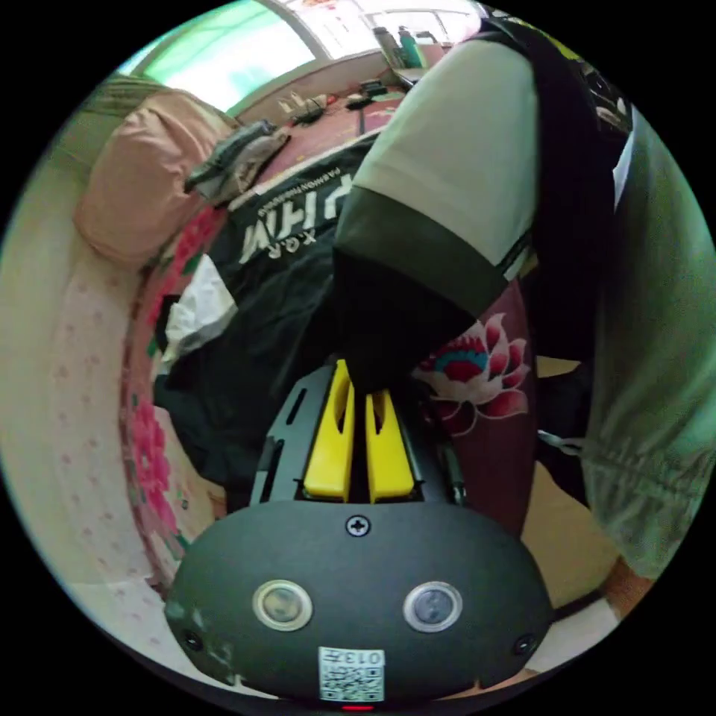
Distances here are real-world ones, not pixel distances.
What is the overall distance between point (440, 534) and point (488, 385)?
10.09 inches

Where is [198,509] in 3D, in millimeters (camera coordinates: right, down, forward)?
(-481, 426, 419)

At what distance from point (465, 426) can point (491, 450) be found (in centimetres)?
5.0

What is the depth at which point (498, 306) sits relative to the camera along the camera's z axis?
0.263m

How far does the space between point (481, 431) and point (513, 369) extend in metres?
0.096

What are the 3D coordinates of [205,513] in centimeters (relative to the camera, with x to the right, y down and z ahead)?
(-43.7, 41.9, 40.4)

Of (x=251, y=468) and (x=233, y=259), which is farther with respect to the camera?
(x=233, y=259)

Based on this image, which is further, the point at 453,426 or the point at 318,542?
the point at 453,426

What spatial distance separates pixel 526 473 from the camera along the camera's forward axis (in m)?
0.217

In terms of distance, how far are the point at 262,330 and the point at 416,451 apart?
0.380 m

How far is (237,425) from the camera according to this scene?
0.325 meters

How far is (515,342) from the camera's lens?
251 mm

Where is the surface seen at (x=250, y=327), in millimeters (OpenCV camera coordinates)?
(-220, -75, 385)

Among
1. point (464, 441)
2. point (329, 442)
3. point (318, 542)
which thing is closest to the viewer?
point (318, 542)

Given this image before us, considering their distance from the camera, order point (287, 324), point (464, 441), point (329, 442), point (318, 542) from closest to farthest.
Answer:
point (318, 542) < point (329, 442) < point (464, 441) < point (287, 324)

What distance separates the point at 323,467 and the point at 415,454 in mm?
33

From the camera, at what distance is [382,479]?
0.213 feet

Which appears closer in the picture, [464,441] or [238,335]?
[464,441]

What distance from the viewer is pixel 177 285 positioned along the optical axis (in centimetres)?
68.9

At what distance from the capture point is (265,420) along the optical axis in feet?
1.059

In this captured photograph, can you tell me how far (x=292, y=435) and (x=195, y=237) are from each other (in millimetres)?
1219

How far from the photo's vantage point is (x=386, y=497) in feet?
0.203

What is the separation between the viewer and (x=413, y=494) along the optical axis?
63mm
